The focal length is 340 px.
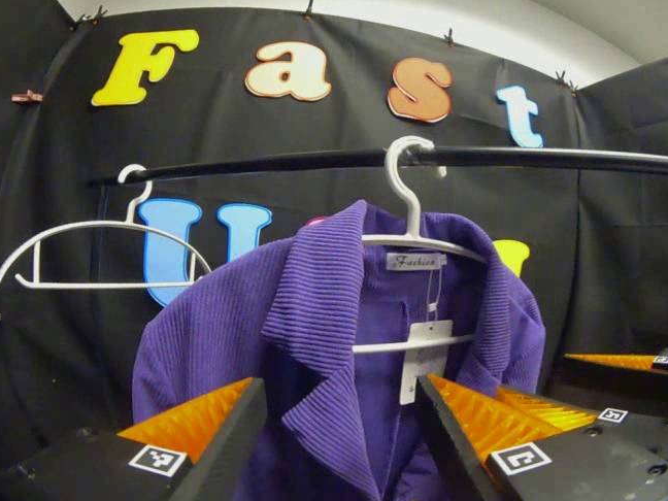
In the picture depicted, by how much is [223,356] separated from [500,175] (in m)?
0.922

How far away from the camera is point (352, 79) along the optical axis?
809 mm

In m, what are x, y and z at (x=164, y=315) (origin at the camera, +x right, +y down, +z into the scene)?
(-0.115, 0.052, 0.199)

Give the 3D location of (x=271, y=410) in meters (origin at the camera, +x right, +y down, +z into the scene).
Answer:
(-0.045, 0.133, 0.211)

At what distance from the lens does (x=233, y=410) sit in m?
0.110

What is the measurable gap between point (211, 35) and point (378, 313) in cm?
100.8

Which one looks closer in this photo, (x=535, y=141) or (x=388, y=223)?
(x=388, y=223)

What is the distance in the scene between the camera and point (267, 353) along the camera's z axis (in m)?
0.209

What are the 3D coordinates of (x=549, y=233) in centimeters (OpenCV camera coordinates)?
(67.4, -4.7, 87.1)

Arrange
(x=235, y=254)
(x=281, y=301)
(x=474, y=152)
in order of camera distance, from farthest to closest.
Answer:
(x=235, y=254) → (x=474, y=152) → (x=281, y=301)

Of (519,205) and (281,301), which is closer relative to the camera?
(281,301)

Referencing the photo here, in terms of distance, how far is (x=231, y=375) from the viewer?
20.5cm

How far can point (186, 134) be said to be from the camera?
28.73 inches

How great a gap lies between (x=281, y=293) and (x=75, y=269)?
811 mm

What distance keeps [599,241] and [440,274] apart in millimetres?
946

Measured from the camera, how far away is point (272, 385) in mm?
211

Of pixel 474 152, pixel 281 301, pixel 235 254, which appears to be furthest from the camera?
pixel 235 254

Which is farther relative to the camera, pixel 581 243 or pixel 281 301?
pixel 581 243

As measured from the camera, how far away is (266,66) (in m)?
0.770

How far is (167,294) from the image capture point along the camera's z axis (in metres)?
0.699

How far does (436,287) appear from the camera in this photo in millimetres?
281

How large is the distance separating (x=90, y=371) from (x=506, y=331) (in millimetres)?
984

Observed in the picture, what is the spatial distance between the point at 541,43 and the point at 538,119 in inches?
37.36
